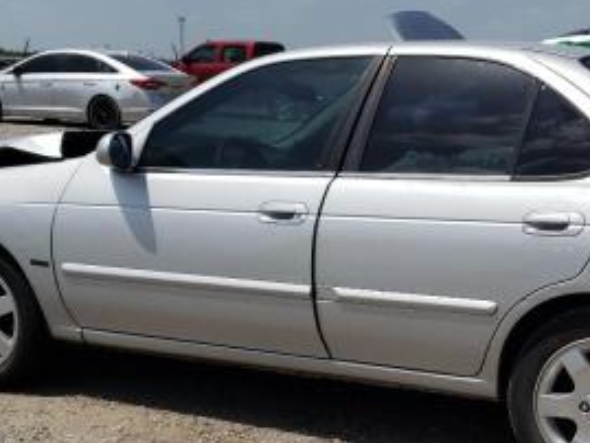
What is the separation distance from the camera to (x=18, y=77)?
21.4m

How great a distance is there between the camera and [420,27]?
5.01m

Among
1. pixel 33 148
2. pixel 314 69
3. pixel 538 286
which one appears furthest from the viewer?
pixel 33 148

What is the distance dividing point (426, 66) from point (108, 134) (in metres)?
1.40

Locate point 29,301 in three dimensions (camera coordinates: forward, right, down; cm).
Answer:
(510, -114, 35)

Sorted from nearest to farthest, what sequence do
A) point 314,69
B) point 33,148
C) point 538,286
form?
1. point 538,286
2. point 314,69
3. point 33,148

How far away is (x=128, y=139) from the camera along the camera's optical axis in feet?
15.8

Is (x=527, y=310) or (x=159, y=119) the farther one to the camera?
(x=159, y=119)

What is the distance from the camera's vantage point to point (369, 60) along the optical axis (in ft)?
14.8

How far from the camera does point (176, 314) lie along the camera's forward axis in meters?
4.69

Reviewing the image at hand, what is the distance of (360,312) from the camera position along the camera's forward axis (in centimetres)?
422

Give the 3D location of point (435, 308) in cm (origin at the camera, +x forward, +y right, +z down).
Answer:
(404, 50, 31)

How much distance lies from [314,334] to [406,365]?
384 mm

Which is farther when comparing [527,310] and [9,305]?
[9,305]

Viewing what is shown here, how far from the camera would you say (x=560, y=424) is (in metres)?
3.89

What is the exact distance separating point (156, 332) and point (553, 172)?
1.81m

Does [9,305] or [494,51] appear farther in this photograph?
[9,305]

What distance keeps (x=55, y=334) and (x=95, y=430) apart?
550 mm

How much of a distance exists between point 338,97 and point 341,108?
0.06 metres

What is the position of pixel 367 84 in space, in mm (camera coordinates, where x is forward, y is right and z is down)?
(4443, 282, -529)

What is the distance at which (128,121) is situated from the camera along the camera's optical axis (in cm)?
2037

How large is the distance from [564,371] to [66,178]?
2.35 metres

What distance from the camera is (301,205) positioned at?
4345 millimetres
